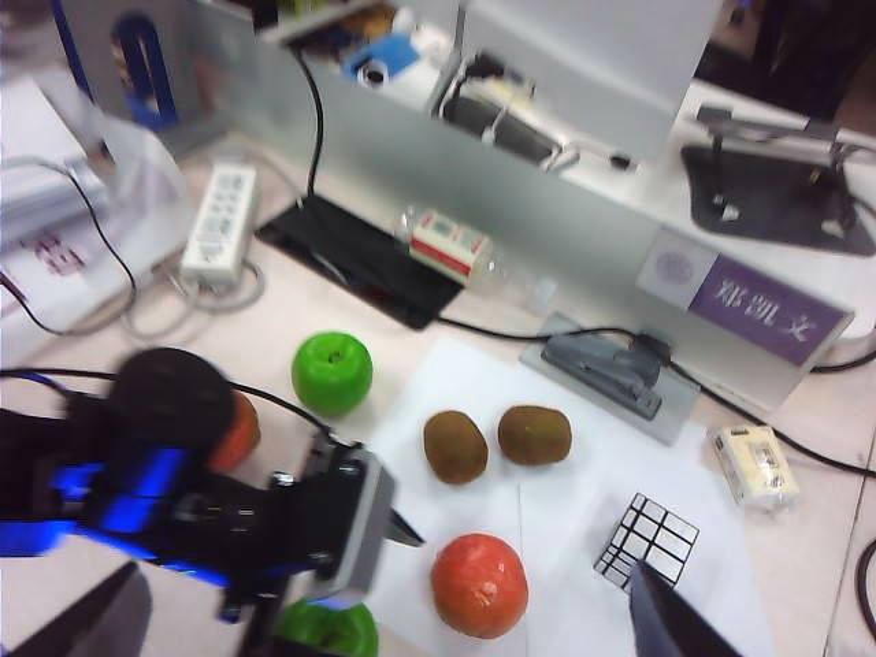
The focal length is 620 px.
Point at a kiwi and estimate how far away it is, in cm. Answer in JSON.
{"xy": [455, 444], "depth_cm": 56.9}
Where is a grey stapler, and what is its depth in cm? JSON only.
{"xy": [622, 372], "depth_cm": 64.6}
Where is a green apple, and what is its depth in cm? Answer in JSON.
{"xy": [333, 370], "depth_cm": 58.4}
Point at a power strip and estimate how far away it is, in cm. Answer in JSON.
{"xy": [223, 222], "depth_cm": 74.3}
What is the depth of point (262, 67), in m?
0.816
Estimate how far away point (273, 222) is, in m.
0.797
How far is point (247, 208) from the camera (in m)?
0.768
